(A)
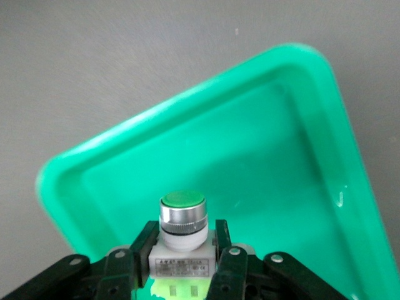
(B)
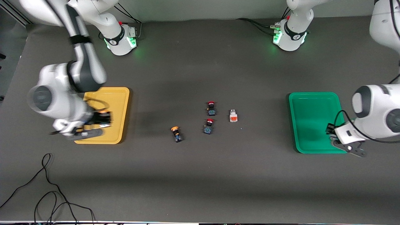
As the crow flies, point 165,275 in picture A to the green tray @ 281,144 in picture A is 6 in.
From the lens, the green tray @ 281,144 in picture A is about 9 in away.
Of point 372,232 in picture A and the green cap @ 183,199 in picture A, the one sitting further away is point 372,232 in picture A.
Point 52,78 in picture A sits 9 in from the camera.
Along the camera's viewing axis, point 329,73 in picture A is 7 in out.
